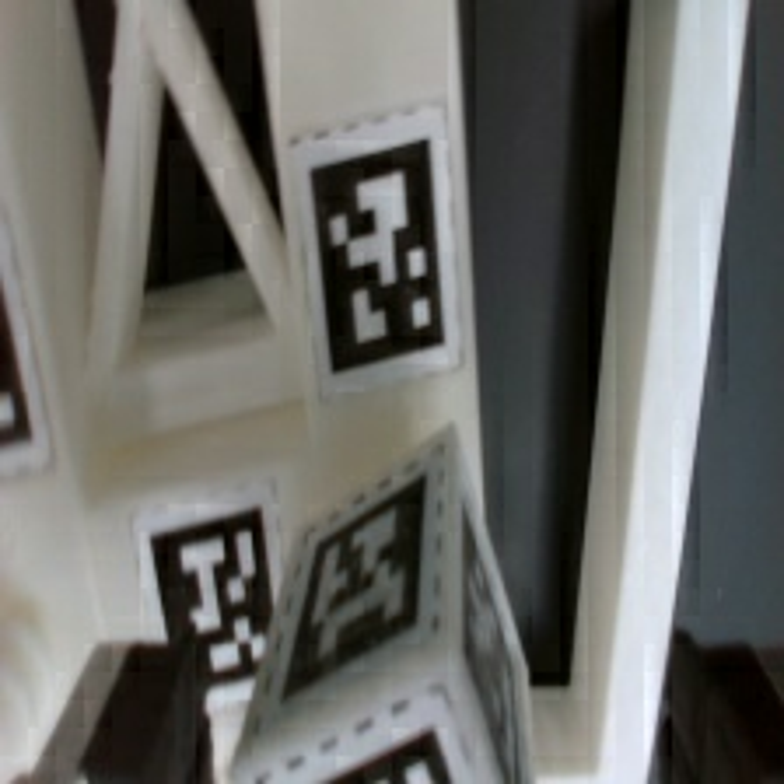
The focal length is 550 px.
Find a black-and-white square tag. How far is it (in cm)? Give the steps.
Position in the image: (372, 197)
Edges: (309, 258), (452, 244)
Span in the image = √((452 − 309)² + (258 − 244)²) = 144 px
Physical span ≈ 2.5 cm
Distance from the camera = focal length × physical span / span in the image = 550 × 2.5 / 144 = 9.5 cm
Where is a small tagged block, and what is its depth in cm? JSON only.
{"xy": [397, 656], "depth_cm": 6.8}
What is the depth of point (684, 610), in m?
0.234
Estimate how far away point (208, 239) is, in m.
0.186
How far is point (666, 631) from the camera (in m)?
0.198
